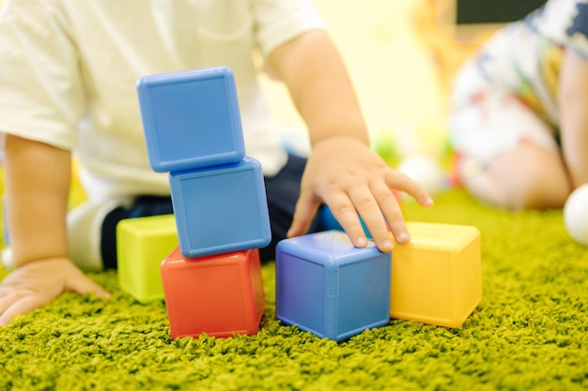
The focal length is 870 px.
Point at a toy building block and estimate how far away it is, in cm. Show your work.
Position in the image: (332, 285)
Edges: (276, 266), (389, 304)
Size in the image = sqrt((389 - 276)^2 + (304 - 266)^2) = 119 px
Physical size ≈ 8.9 cm
Distance = focal length * physical size / size in the image = 870 * 8.9 / 119 = 65.1 cm
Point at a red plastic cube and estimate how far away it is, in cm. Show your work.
Position in the image: (213, 293)
Edges: (164, 294), (264, 293)
Size in the image = sqrt((264 - 164)^2 + (294 - 293)^2) = 100 px
Physical size ≈ 7.5 cm
Distance = focal length * physical size / size in the image = 870 * 7.5 / 100 = 65.2 cm
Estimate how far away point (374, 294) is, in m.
0.660
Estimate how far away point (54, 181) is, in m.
0.824
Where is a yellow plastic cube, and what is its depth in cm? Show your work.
Position in the image: (437, 275)
Edges: (421, 322), (454, 225)
Size in the image = sqrt((454 - 421)^2 + (322 - 225)^2) = 102 px
Physical size ≈ 7.9 cm
Distance = focal length * physical size / size in the image = 870 * 7.9 / 102 = 67.4 cm
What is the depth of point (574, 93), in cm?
103.9
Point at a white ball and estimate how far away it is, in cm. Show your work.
Position in the image: (425, 172)
Edges: (404, 159), (446, 187)
Size in the image = sqrt((446 - 404)^2 + (187 - 159)^2) = 50 px
Physical size ≈ 7.4 cm
Distance = focal length * physical size / size in the image = 870 * 7.4 / 50 = 128.8 cm
